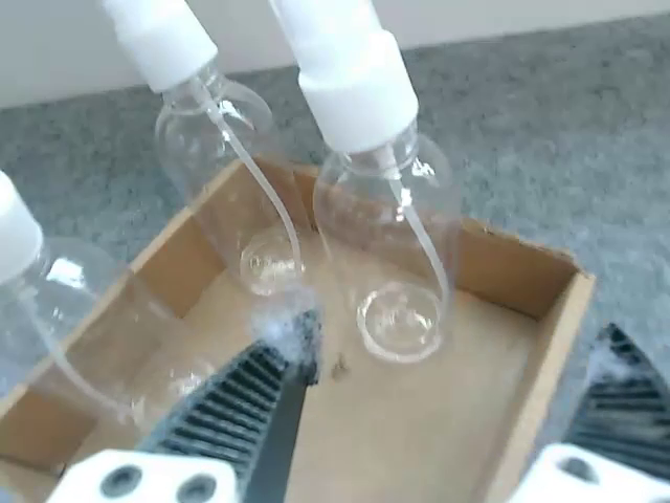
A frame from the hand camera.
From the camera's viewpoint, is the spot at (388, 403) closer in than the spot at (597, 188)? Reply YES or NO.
YES

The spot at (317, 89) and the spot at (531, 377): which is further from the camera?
The spot at (531, 377)

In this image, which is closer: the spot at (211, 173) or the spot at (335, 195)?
The spot at (335, 195)

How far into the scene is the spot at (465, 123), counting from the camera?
Approximately 260 mm

